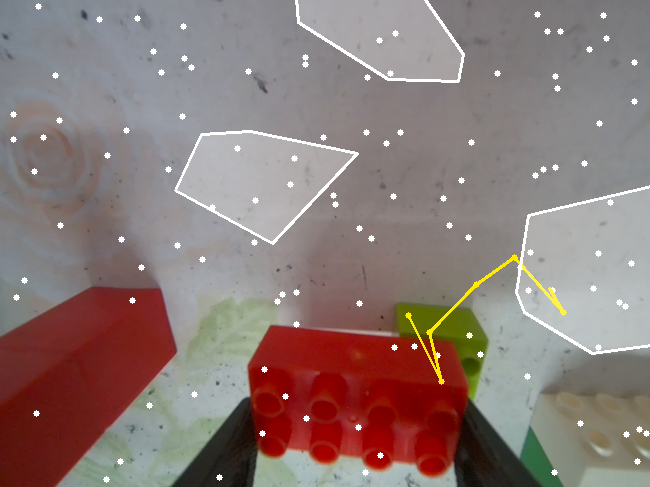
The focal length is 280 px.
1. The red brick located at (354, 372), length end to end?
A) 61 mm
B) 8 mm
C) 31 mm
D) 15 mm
A
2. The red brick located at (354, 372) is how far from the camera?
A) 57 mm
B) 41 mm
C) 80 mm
C
